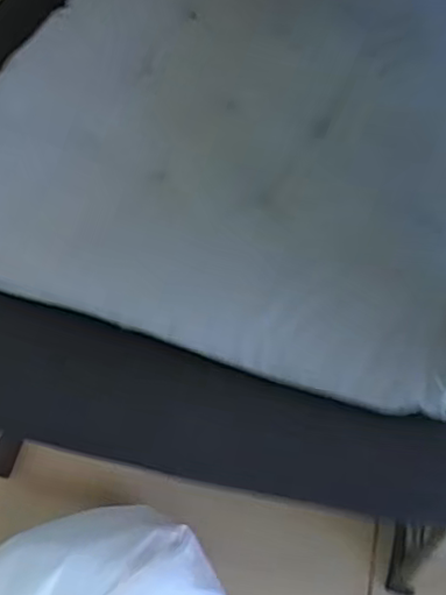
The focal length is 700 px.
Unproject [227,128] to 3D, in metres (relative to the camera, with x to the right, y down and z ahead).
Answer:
(0.003, -0.120, 0.523)

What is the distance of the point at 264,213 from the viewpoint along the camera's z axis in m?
0.475

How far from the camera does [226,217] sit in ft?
1.568

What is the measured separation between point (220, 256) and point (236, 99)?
0.143 meters

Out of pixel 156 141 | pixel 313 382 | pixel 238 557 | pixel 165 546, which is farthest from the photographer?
pixel 238 557

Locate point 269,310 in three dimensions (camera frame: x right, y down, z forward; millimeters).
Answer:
(28, 8, 426)

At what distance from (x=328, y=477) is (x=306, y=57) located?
0.310 meters

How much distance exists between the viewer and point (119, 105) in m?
0.540

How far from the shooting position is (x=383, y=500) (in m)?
0.425

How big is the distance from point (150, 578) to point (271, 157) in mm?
410

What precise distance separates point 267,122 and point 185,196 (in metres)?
0.084

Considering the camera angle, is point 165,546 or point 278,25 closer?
point 278,25

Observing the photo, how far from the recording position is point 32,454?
88.6 centimetres

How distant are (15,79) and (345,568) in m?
0.599

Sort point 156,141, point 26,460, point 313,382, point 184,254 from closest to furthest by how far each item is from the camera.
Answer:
point 313,382 < point 184,254 < point 156,141 < point 26,460

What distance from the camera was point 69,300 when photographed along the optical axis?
0.449m

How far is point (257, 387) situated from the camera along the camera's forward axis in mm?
420

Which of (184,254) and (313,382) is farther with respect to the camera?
(184,254)

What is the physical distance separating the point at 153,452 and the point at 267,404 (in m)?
0.083

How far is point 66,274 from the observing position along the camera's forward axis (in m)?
0.464

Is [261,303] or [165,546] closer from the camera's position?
[261,303]

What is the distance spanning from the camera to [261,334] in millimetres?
421

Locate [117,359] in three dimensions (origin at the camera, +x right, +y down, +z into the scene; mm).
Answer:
(-67, 39, 439)
